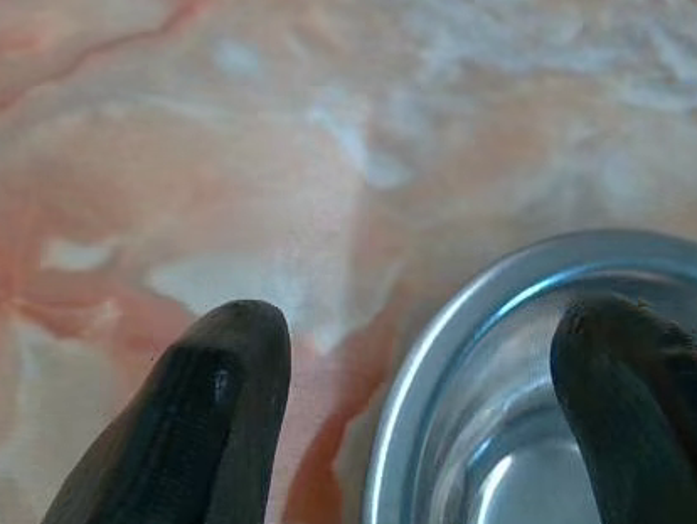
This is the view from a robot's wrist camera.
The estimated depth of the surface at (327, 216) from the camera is 6.9 inches.
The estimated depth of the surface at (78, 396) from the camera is 5.6 inches.
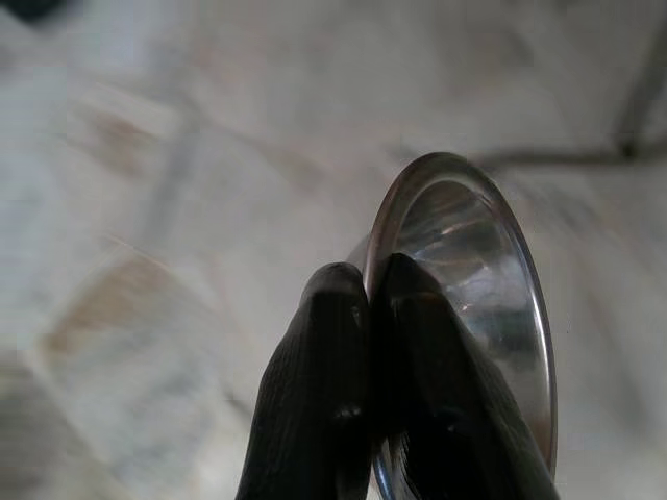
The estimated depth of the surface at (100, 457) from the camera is 31.9 inches.
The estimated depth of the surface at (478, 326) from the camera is 7.0 inches.
